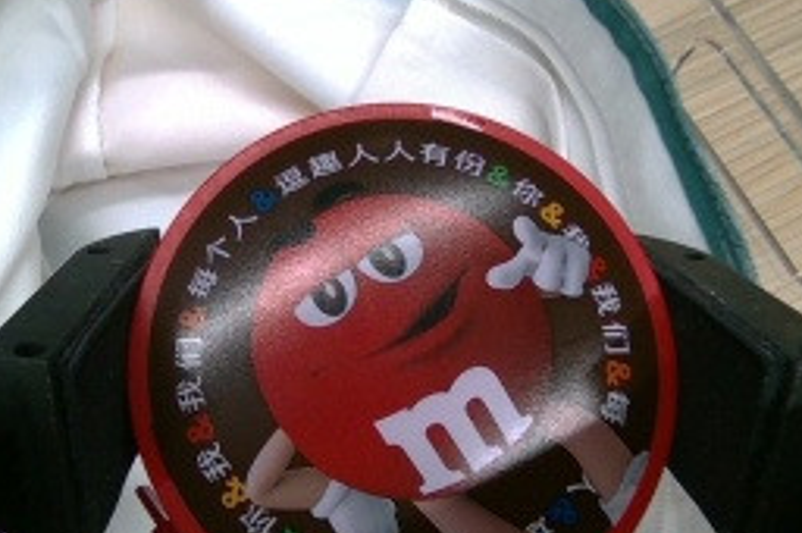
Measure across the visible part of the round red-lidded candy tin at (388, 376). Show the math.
Actual span ≈ 5.7 cm
Endpoints: (133, 376), (675, 376)
Span in the image = 675 - 133 = 542 px
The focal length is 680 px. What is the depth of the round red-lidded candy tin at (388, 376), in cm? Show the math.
Distance from the camera = focal length · actual span / span in the image = 680 · 5.7 / 542 = 7.2 cm
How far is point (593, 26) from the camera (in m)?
0.190
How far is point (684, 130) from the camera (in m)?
0.166
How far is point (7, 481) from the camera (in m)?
0.070
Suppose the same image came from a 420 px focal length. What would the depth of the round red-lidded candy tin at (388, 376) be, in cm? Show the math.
Distance from the camera = focal length · actual span / span in the image = 420 · 5.7 / 542 = 4.4 cm
